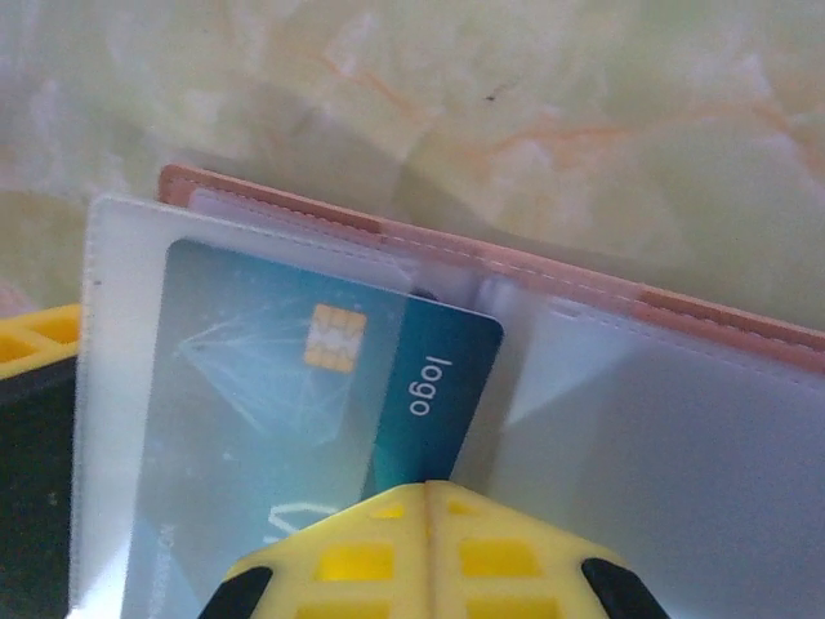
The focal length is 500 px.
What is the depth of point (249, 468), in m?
0.090
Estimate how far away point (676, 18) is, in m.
0.074
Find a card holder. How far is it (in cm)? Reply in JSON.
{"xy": [651, 419], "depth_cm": 8.1}
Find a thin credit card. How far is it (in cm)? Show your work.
Position in the image: (311, 392)
Opposite edges: (146, 428), (451, 468)
Size in pixels = √((451 − 146)² + (468 − 428)²) = 308 px
Actual size ≈ 5.5 cm
Depth = focal length × actual size / size in pixels = 500 × 5.5 / 308 = 8.9 cm
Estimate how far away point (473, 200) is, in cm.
9.0
